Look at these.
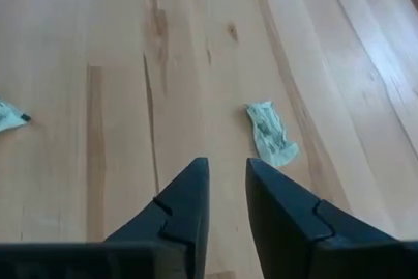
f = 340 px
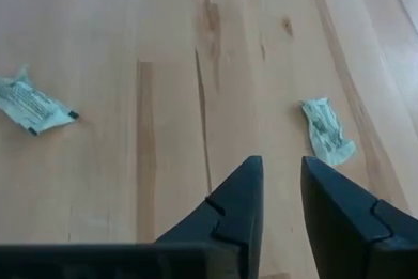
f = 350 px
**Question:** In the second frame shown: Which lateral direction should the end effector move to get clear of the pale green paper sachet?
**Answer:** left

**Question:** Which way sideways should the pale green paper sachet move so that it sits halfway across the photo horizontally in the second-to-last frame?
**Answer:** left

